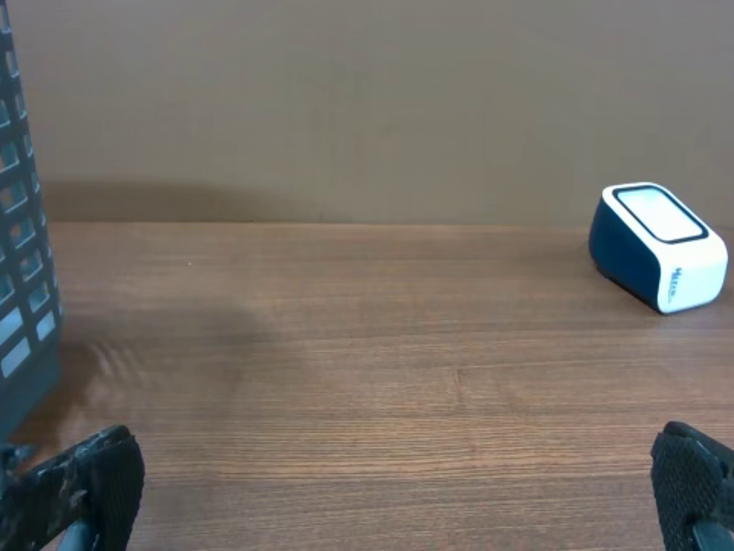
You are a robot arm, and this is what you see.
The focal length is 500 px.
the scanner at (658, 247) width (real)	14.3cm
